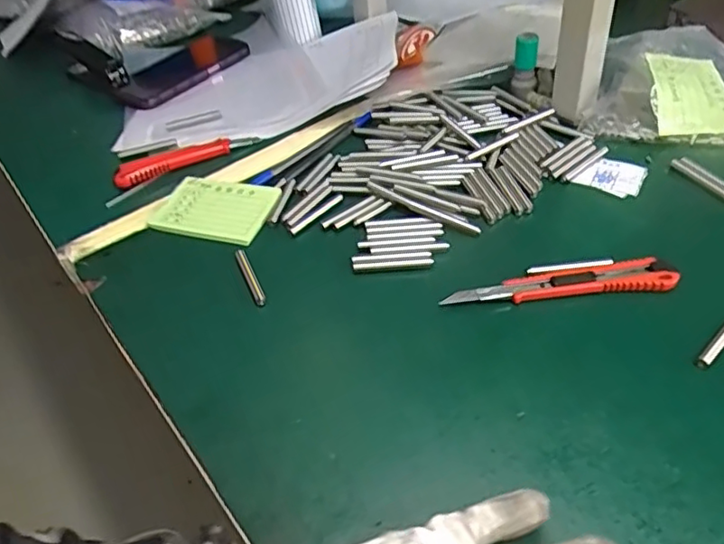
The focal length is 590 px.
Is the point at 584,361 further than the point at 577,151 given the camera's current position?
No

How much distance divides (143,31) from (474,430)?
743 millimetres

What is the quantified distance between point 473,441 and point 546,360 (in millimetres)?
74

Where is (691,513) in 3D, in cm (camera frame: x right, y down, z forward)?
(16.2, 11.9, 29.2)

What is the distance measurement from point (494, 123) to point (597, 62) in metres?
0.10

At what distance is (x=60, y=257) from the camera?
1.629 ft

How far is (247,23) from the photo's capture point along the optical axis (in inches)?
33.63

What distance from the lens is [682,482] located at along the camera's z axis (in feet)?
1.00

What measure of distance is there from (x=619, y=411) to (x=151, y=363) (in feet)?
0.96

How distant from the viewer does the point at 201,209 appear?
0.52 meters

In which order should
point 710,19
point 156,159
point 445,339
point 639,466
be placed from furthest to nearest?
1. point 710,19
2. point 156,159
3. point 445,339
4. point 639,466

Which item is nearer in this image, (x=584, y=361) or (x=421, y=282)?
(x=584, y=361)

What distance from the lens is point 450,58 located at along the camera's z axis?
687 mm

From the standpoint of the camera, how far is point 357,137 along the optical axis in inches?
22.68

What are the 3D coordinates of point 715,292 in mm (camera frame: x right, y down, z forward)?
(230, 13, 387)

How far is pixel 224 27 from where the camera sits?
853 mm

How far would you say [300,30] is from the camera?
0.77 meters

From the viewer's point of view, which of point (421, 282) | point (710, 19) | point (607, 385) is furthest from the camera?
point (710, 19)

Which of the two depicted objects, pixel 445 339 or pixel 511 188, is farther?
pixel 511 188

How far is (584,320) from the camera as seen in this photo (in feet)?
1.26

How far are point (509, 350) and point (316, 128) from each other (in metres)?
0.33

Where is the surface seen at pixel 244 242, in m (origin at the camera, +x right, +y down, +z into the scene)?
(-0.095, -0.024, 0.478)

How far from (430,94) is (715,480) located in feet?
1.43
